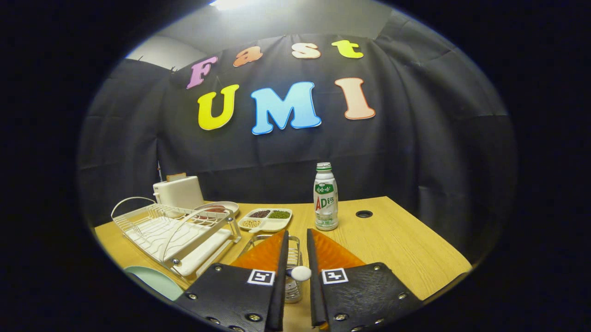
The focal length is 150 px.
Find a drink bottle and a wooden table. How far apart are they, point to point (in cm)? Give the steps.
Drink bottle: pixel (326, 198), depth: about 35.2 cm
Wooden table: pixel (397, 245), depth: about 23.6 cm
Difference in the image plane: about 18.1 cm
Depth difference = 35.2 - 23.6 = 11.6 cm
Total distance = sqrt(difference in the image plane^2 + depth difference^2) = sqrt(18.1^2 + 11.6^2) = 21.5 cm
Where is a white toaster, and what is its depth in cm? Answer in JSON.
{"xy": [178, 191], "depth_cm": 44.6}
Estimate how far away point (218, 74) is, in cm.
69.2
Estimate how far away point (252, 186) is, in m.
0.73
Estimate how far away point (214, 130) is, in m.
0.72
